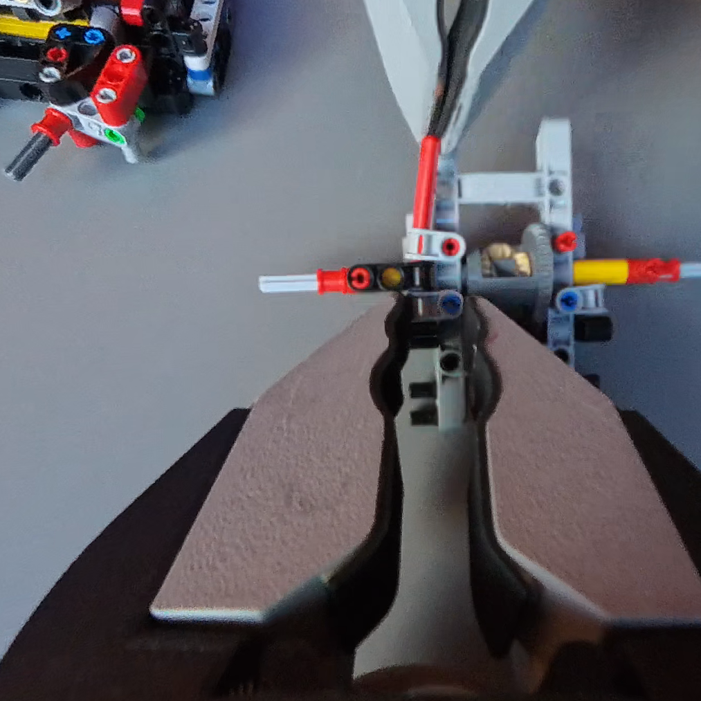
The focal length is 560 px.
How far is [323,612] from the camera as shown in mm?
68

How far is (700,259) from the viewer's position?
0.633 feet

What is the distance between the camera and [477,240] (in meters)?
0.187

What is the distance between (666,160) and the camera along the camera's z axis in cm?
20.9

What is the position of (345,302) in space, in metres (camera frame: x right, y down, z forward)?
(0.001, -0.015, 0.177)

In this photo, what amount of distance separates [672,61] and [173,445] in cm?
25.8

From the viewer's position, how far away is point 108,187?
187mm

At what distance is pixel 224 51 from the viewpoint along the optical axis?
0.203 metres

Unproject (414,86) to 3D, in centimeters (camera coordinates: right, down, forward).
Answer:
(1.6, -6.2, 13.0)

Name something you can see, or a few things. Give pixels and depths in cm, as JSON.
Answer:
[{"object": "grey beam", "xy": [437, 391], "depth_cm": 15.3}, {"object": "small brick assembly", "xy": [502, 265], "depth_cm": 15.2}, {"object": "table", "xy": [64, 337], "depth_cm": 16.8}]

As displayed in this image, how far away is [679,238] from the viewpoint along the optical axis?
0.196 metres

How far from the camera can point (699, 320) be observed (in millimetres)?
183
